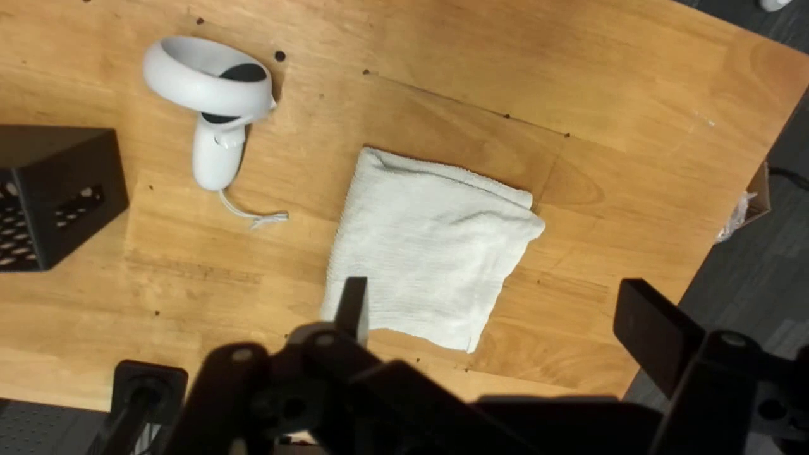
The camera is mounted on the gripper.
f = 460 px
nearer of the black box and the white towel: the black box
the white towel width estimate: 198 mm
